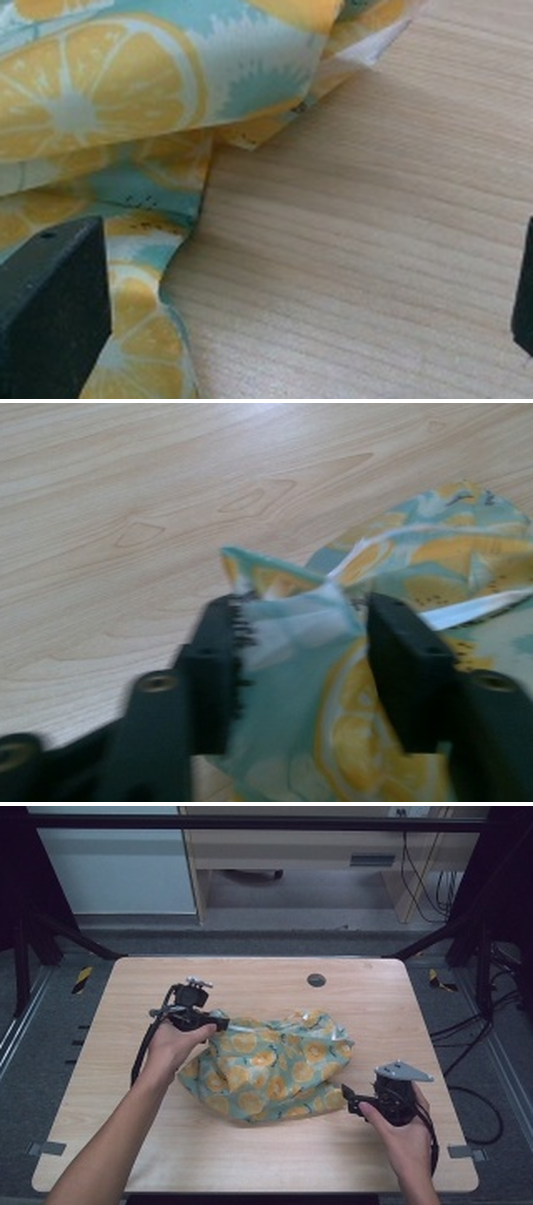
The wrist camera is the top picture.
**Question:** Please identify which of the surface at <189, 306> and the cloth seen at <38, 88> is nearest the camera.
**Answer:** the cloth seen at <38, 88>

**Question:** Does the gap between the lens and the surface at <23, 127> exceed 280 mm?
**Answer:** nope

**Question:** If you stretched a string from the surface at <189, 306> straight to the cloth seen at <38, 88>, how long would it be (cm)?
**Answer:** roughly 7.7 cm

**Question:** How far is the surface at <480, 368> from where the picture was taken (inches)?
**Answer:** roughly 5.9 in

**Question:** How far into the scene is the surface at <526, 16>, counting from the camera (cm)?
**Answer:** roughly 23.7 cm

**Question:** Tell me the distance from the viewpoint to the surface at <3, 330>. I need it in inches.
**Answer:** roughly 2.5 in

